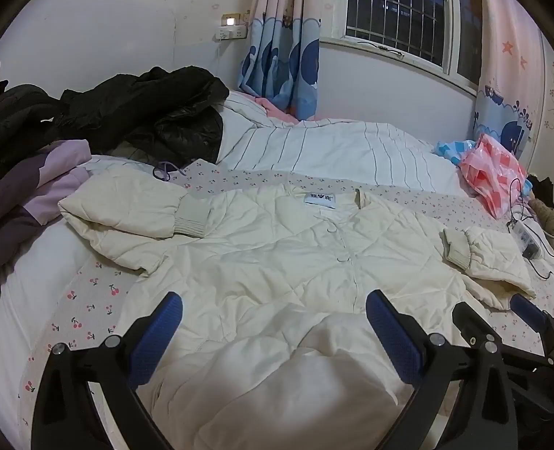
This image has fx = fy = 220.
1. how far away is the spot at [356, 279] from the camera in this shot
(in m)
0.244
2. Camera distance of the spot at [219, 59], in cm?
79.2
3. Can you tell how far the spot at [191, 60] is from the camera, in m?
0.801
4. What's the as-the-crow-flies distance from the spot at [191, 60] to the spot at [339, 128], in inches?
30.0
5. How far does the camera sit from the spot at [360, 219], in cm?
37.2
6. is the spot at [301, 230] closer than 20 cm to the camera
no
